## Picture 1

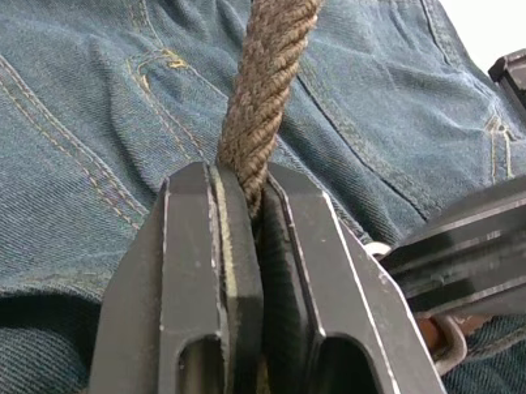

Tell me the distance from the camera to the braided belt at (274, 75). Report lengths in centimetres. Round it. 8
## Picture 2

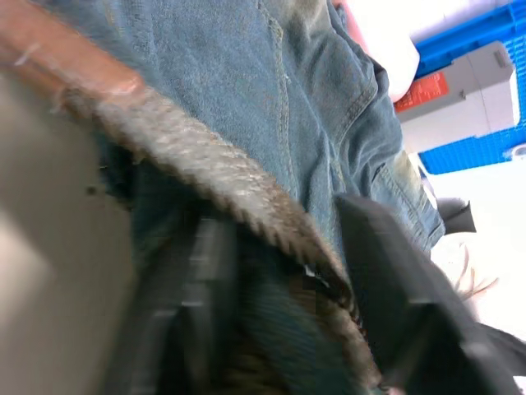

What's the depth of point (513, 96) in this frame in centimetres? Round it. 49
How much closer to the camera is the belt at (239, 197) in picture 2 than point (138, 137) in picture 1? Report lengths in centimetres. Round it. 13
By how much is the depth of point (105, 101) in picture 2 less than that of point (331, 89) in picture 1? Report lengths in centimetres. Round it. 22
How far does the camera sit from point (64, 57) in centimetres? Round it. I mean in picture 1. 22
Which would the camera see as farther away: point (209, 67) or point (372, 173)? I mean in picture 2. point (372, 173)
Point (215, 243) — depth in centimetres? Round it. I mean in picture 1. 7
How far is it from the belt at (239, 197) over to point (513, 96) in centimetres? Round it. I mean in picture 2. 59
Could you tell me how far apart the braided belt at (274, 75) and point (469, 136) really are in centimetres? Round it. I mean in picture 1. 25
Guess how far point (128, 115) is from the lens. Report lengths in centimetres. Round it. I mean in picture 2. 6
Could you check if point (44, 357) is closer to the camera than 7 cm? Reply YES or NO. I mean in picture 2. NO
